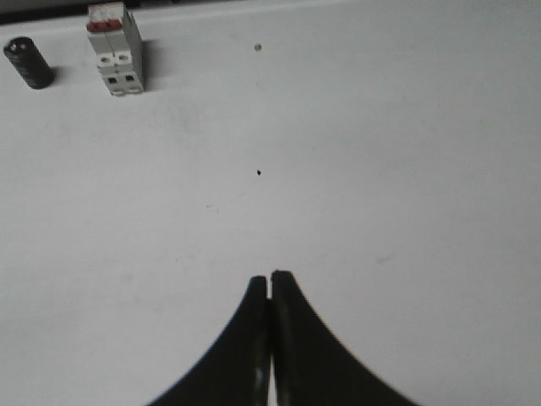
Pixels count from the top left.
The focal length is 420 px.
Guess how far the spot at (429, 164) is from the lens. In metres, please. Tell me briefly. Approximately 0.400 m.
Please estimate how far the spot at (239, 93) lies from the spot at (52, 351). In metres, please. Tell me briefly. Around 0.296 m.
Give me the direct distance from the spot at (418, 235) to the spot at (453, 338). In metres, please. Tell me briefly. Somewhere around 0.087 m.
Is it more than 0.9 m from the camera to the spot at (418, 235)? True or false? false
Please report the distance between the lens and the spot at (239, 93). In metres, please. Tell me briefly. Approximately 0.452 m.
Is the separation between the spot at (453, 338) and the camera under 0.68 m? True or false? true
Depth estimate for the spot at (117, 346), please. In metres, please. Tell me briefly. 0.323 m, roughly.
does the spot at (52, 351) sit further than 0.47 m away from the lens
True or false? false
